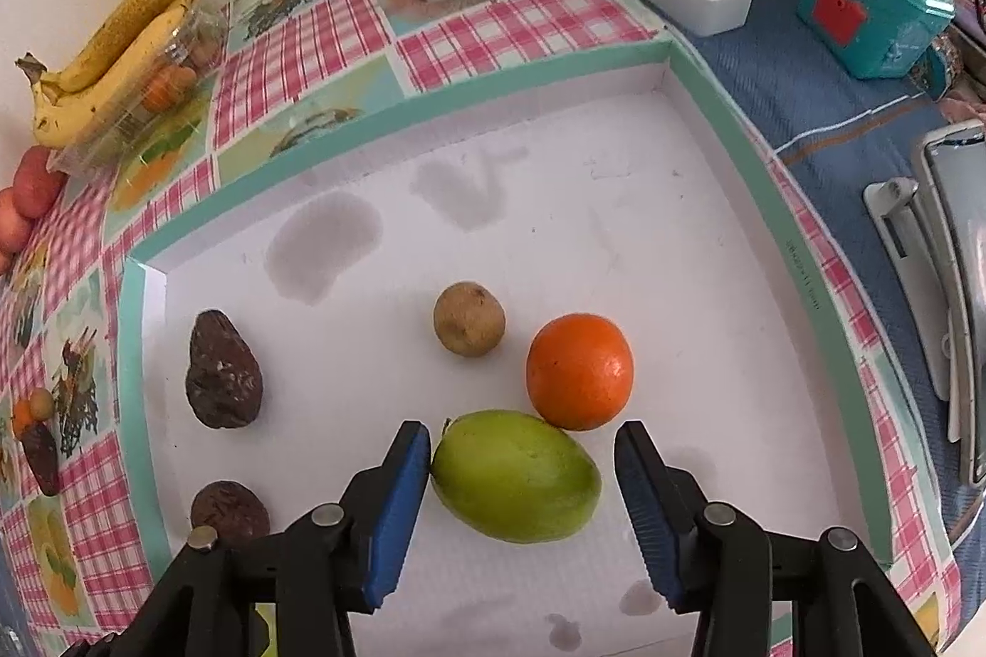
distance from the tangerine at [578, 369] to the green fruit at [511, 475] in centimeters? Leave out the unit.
3.5
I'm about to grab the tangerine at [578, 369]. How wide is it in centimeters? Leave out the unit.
3.2
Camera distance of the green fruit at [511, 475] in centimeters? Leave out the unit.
11.1
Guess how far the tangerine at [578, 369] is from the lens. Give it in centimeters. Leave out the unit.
12.2
